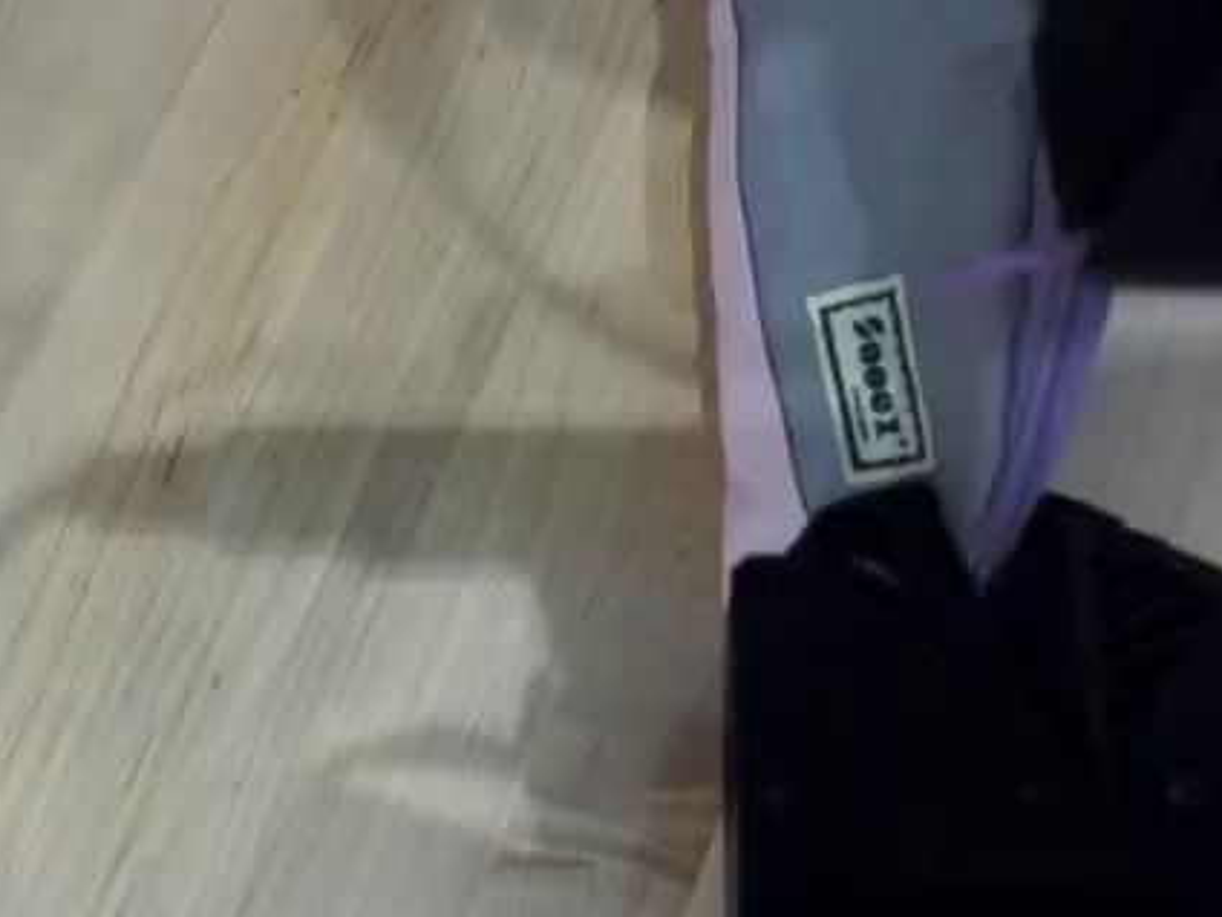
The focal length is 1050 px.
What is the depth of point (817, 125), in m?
0.196
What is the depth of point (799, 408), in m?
0.200
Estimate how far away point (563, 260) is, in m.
0.256
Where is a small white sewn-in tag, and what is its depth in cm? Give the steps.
Pixel: (860, 312)
Edges: (828, 391), (919, 372)
Apparent span = sqrt((919 - 828)^2 + (391 - 372)^2) = 93 px
Real span: about 1.7 cm
Depth = focal length * real span / apparent span = 1050 * 1.7 / 93 = 19.2 cm
